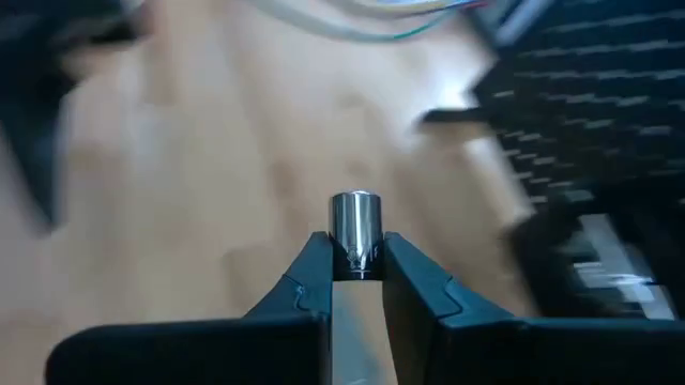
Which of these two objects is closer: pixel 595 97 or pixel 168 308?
pixel 168 308

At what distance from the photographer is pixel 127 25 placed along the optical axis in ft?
0.53

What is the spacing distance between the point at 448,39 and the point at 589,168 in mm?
271

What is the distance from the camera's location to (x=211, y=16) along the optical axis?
1.108 ft

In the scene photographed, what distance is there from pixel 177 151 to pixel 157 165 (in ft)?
0.06

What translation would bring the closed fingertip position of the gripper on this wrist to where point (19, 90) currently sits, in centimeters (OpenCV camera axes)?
(-13.4, -5.7, 2.4)

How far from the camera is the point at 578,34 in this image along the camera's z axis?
0.27m

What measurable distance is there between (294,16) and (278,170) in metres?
0.20

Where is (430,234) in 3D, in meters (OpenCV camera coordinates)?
(0.077, 0.039, 0.298)

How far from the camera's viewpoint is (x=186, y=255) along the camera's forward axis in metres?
0.23

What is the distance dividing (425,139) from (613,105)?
15.3 cm

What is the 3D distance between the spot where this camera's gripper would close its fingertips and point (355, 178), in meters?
0.19

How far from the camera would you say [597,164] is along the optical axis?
265 mm

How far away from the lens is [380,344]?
0.24 metres

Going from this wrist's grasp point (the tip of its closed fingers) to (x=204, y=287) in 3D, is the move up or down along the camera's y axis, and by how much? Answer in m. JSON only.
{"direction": "down", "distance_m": 0.043}

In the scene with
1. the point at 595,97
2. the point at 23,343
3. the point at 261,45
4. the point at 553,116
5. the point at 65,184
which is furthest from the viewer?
the point at 261,45

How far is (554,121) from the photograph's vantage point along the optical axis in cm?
29.3

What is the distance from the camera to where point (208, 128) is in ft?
0.90

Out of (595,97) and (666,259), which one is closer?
(666,259)

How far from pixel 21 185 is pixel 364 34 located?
13.99 inches

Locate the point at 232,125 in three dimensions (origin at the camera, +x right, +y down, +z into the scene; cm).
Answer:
(-8.8, -5.2, 28.5)

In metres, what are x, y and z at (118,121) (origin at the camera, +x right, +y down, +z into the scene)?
(-0.163, -0.050, 0.254)

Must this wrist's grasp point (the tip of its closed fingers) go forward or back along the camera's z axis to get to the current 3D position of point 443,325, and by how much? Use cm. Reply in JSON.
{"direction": "back", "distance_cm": 5.1}

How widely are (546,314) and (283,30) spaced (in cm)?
33.8

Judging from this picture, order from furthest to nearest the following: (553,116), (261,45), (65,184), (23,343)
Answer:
(261,45) > (553,116) > (65,184) > (23,343)

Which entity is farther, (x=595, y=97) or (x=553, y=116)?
(x=553, y=116)

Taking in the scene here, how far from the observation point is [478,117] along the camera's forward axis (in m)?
0.37
